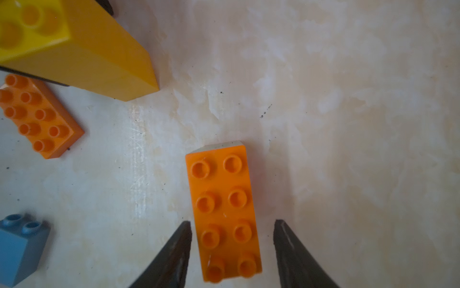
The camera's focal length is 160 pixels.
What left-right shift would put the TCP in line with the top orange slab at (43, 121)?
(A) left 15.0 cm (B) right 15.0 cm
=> A
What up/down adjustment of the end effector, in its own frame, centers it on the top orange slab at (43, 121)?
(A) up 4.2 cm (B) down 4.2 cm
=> A
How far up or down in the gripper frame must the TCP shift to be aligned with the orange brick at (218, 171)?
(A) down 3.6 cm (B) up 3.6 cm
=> B
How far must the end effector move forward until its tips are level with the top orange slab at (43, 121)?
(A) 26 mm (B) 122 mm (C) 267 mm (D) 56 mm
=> D
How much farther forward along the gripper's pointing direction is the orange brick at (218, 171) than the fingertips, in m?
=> 0.006 m
